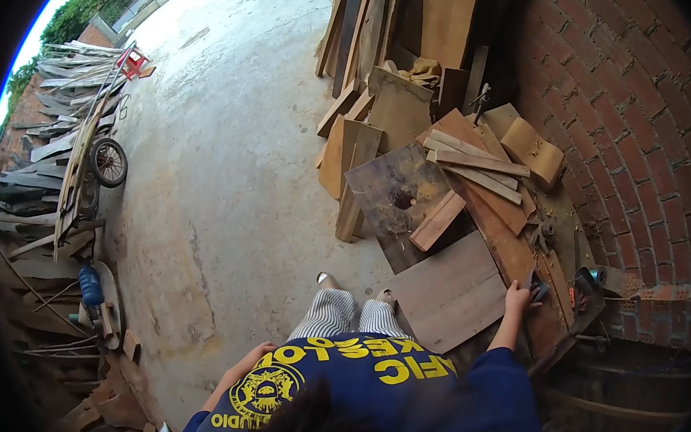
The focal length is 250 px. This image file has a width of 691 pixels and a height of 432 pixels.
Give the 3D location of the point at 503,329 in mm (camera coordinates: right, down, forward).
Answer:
(384, 280, 472)

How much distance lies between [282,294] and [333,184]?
743 mm

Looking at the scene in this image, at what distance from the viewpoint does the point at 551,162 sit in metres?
0.601

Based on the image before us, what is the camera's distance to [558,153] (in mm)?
602

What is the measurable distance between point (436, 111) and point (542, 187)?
0.653 m

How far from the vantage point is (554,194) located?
0.610 metres

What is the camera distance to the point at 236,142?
5.847 feet

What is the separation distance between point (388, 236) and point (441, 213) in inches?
6.27

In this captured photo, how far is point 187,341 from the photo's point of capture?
4.793 feet

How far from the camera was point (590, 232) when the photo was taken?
75.3cm

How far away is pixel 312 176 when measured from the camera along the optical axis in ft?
5.243

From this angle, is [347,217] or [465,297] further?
[347,217]

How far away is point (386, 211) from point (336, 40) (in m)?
1.428

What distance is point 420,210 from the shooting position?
2.258 ft

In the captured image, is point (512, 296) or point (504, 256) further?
point (504, 256)

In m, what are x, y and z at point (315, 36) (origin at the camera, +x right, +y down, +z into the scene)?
(-0.329, -1.760, 1.969)

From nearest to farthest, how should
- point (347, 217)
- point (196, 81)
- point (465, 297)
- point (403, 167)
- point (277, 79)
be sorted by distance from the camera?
point (465, 297) < point (403, 167) < point (347, 217) < point (277, 79) < point (196, 81)

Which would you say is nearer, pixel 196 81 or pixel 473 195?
pixel 473 195

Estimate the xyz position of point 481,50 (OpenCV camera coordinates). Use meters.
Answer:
(0.579, -0.731, 0.789)

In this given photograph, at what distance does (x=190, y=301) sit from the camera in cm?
154.9

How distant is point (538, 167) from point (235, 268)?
1.728 meters

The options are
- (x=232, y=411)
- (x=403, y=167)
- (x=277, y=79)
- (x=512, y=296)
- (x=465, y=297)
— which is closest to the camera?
(x=232, y=411)

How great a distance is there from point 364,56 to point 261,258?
4.665 feet
